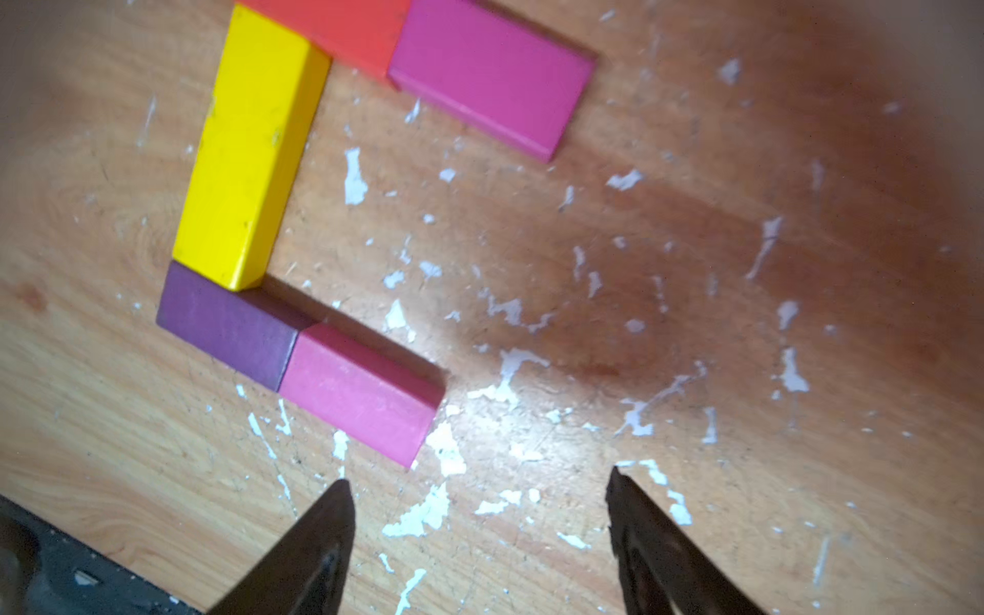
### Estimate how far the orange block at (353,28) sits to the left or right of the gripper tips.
4.5cm to the left

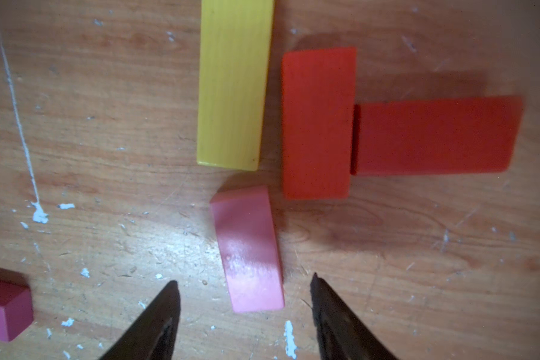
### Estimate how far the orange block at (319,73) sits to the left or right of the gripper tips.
3.0cm to the right

